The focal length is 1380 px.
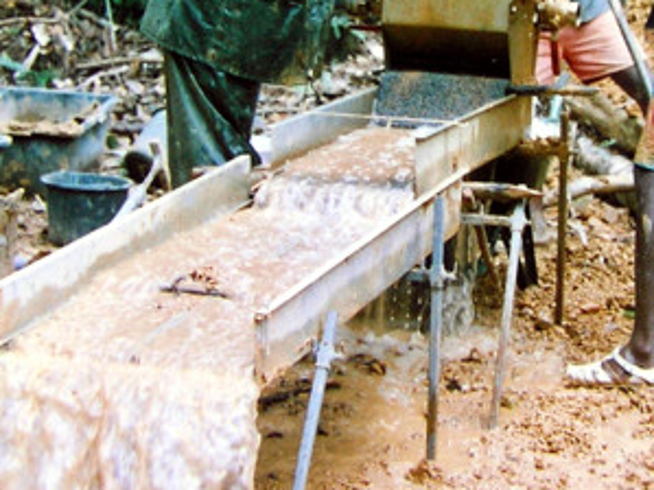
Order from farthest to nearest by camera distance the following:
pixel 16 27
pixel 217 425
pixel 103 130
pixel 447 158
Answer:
pixel 16 27 → pixel 103 130 → pixel 447 158 → pixel 217 425

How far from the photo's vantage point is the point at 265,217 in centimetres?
441

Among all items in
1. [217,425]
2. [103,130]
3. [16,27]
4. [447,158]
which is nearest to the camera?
[217,425]

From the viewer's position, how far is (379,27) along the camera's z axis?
16.8ft

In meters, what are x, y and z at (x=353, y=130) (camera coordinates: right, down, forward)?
(0.10, -0.45, 5.35)

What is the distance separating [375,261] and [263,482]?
855mm

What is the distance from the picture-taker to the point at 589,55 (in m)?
6.16

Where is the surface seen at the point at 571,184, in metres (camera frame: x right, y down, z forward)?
(1.25, -0.30, 6.96)

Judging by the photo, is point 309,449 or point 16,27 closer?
point 309,449

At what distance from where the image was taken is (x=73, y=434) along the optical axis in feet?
11.1

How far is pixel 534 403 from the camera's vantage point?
16.0ft

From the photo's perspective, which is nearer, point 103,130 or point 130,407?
point 130,407

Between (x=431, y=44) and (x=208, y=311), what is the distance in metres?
1.81

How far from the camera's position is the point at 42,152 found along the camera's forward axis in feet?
23.0

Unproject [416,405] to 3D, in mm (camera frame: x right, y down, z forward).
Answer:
(322, 570, 4958)

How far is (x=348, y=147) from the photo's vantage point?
487 centimetres

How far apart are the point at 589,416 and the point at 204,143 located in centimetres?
179

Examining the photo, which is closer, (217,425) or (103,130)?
(217,425)

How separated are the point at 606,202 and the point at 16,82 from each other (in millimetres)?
3616

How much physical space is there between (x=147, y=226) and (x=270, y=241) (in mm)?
367

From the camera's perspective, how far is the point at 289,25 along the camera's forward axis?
532 centimetres

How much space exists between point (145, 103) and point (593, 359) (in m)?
3.91

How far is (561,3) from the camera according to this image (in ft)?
17.0
